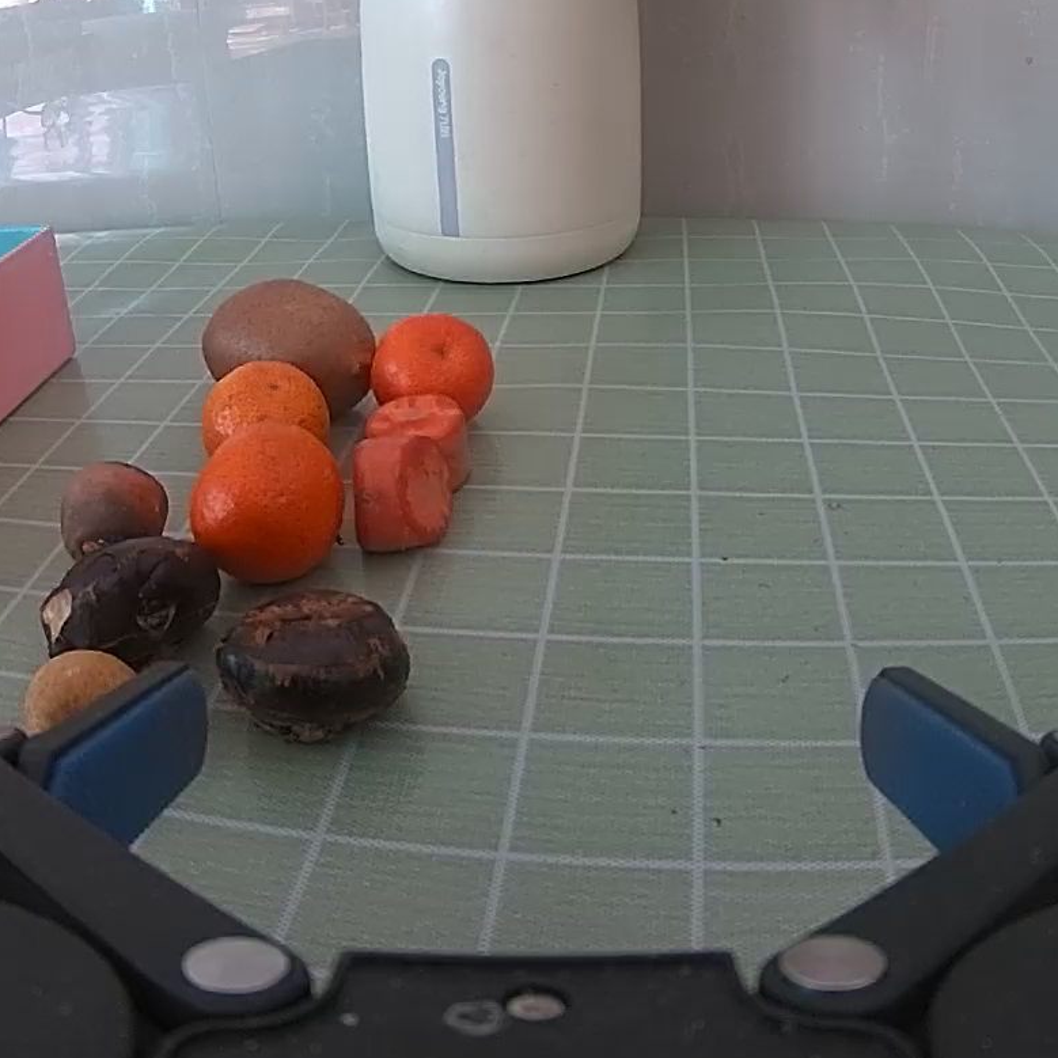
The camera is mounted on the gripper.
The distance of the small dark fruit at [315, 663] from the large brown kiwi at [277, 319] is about 15cm.
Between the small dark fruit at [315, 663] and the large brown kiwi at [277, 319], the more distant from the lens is the large brown kiwi.
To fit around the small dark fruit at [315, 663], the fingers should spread 4cm.
